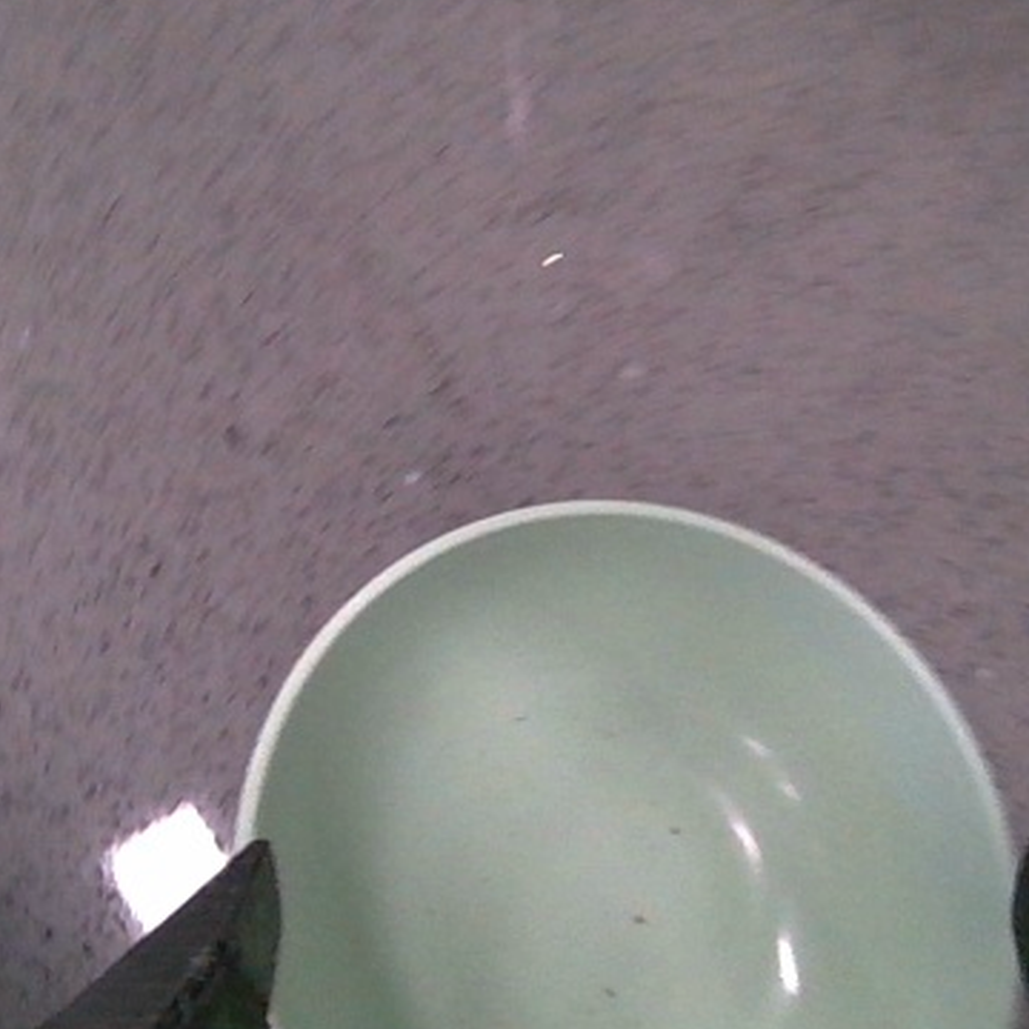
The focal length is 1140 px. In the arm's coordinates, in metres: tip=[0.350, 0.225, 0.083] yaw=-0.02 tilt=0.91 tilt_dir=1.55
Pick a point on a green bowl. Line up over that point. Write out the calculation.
Green bowl: at (633, 887)
Where the gripper would land: (562, 986)
Offset right in the image ≈ 0.015 m
Offset up in the image ≈ 0.020 m
Image right, in the arm's axes = (cos(yaw), sin(yaw)) = (cos(-0.02), sin(-0.02)) = (1.000, -0.020)
Image up, in the arm's axes = (-sin(yaw), cos(yaw)) = (0.020, 1.000)
Move = offset right × image right + offset up × image up = 0.015 × (1.000, -0.020) + 0.020 × (0.020, 1.000) = (0.015, 0.020) m
New position = tip + move = (0.350, 0.225) + (0.015, 0.020) = (0.365, 0.245) m
Distance to move = √(0.015² + 0.020²) = 0.025 m
Lined up before moving (within 0.02 m)? 0.025 ≥ 0.02, so no
